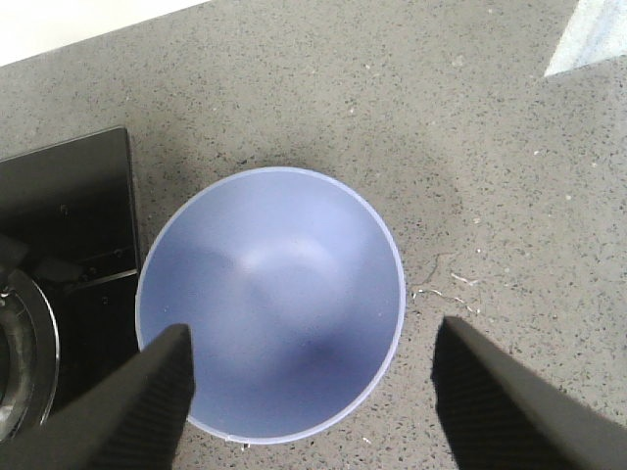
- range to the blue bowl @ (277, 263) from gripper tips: 22.0 centimetres.
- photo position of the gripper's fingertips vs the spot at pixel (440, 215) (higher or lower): Lower.
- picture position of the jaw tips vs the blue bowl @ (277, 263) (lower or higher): Lower.
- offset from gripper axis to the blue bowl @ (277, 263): Left by 2.5 centimetres, down by 7.2 centimetres.
